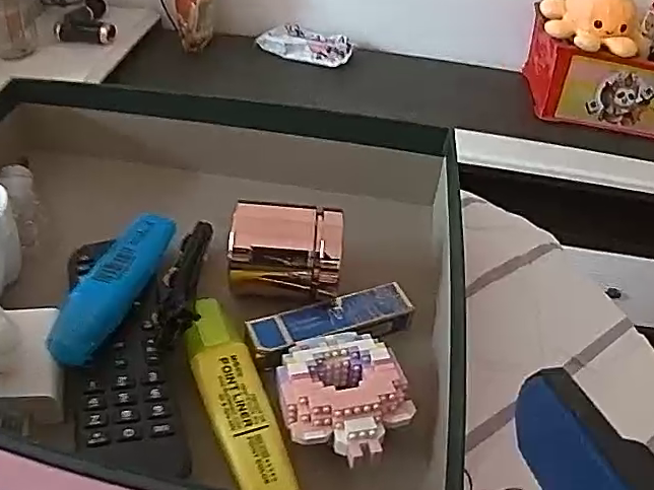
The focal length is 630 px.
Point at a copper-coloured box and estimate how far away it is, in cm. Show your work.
Pixel: (286, 248)
Opposite edges: (227, 245), (342, 255)
Size in the image = √((342 − 227)² + (255 − 245)²) = 115 px
Actual size ≈ 5.2 cm
Distance from the camera = focal length × actual size / size in the image = 630 × 5.2 / 115 = 28.5 cm
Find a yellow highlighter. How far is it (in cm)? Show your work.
Pixel: (237, 396)
Opposite edges: (206, 414), (265, 391)
Size in the image = √((265 − 206)² + (414 − 391)²) = 63 px
Actual size ≈ 2.6 cm
Distance from the camera = focal length × actual size / size in the image = 630 × 2.6 / 63 = 26.0 cm
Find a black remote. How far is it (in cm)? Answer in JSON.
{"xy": [124, 396], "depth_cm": 24.2}
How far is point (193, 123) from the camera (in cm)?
37.4
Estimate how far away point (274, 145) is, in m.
0.371
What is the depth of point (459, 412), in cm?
20.2
